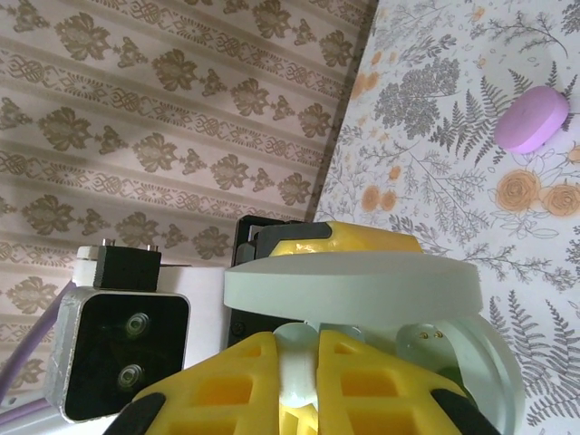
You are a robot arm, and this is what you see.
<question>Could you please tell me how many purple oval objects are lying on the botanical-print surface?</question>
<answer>Just one.</answer>
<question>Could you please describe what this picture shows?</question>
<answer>A gripper with yellow fingers holds a pale green, round-edged object above a surface with a botanical print, with a purple oval object lying nearby and patterned beige material to the left.</answer>
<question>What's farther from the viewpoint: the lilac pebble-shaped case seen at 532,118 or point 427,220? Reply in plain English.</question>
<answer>In this photo, of the lilac pebble-shaped case seen at 532,118 and point 427,220, the more distant one is point 427,220.</answer>
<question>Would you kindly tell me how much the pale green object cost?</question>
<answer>The photo can't tell me that.</answer>
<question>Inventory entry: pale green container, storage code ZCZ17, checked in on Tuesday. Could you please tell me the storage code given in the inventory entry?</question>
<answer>The storage code is ZCZ17.</answer>
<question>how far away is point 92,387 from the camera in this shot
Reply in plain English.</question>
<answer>Point 92,387 has a depth from the camera of 11.4 cm.</answer>
